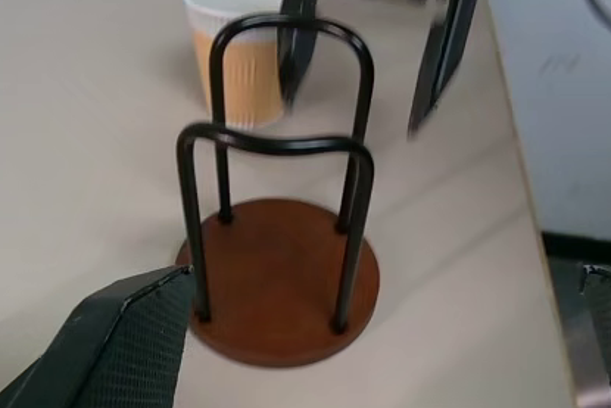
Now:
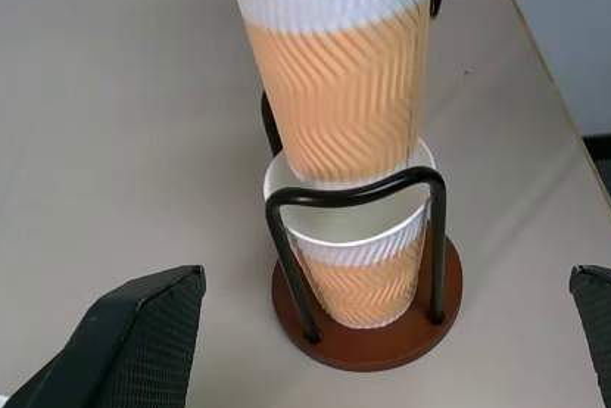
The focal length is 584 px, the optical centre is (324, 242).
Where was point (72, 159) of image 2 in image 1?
[14, 85]
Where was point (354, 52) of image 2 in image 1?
moved
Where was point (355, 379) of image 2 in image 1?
[237, 370]
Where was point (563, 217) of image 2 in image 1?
[495, 262]
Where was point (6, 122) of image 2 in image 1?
out of view
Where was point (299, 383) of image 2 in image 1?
hidden
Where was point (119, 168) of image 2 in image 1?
[60, 105]
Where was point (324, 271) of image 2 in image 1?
moved
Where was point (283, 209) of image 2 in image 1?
[201, 152]
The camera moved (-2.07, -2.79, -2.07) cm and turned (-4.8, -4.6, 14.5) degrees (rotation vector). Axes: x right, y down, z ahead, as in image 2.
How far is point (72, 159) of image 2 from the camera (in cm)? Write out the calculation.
Same point in image 1: (14, 85)
Lens distortion: small
With the camera's turn undone = (14, 85) rotated by (4.8, 4.6, -14.5) degrees = (32, 115)
Shift in y = 115 - 159 = -44 px
Pixels from centre = 115 - 242 = -127 px
Depth = (focal length * move down - pixels from centre * move ahead) / shift = (584 * (-2.79) - (-127) * (-2.07)) / (-44) = (-1629.36 - 262.89) / (-44) = -1892.25 / (-44) = 43.0 cm
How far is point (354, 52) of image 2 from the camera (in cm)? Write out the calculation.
Same point in image 1: it moved, so can't triangulate
Depth by eye ~ 17.8 cm
